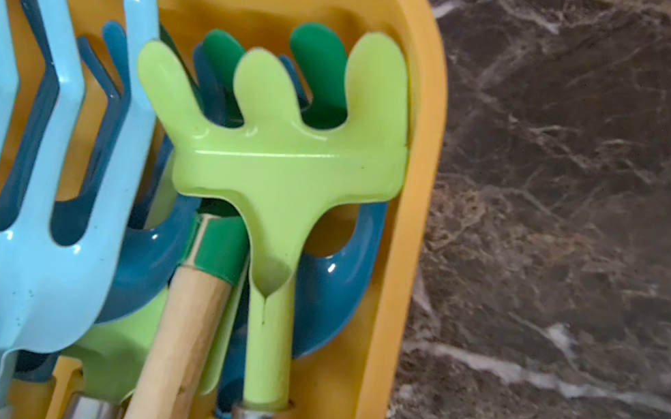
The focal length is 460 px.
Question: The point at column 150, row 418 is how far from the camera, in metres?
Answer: About 0.11 metres from the camera.

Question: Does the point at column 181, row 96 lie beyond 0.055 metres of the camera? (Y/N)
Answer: Y.

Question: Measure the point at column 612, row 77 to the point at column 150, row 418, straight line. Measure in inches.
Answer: Estimated: 7 inches.

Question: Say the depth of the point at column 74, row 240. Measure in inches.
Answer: I'd say 5 inches.

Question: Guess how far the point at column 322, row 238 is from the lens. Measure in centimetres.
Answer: I'd estimate 14 centimetres.

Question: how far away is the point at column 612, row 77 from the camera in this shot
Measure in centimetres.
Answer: Roughly 16 centimetres.

